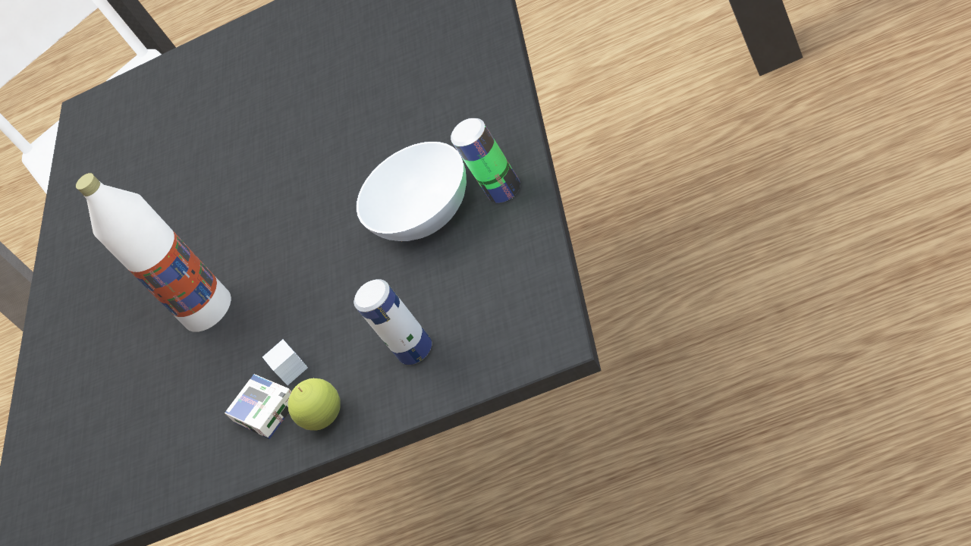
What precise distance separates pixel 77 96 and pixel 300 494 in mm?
958

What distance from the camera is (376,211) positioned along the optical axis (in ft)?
6.70

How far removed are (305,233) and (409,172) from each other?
203 millimetres

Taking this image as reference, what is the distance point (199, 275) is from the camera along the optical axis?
2043 mm

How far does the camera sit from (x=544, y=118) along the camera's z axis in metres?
3.33

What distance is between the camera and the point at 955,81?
2831 millimetres

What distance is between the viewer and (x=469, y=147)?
188.7 centimetres

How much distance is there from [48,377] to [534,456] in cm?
97.6

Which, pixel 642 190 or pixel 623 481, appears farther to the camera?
pixel 642 190

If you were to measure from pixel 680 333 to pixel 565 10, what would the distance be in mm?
1190

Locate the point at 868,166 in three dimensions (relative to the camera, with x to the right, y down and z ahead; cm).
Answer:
(79.5, -22.1, 279.0)

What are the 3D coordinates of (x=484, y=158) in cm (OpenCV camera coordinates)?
(-0.2, -16.3, 190.5)

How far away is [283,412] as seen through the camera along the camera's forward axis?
188.6cm

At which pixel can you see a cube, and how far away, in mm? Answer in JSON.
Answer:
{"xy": [284, 362], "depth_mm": 1909}

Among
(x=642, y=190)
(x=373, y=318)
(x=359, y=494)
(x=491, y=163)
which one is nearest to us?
(x=373, y=318)

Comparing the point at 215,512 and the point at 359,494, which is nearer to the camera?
the point at 215,512

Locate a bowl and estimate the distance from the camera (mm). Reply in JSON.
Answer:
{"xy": [413, 192], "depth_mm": 2066}

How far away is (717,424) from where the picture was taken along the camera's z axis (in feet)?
8.38

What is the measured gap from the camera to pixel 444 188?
204.4 cm
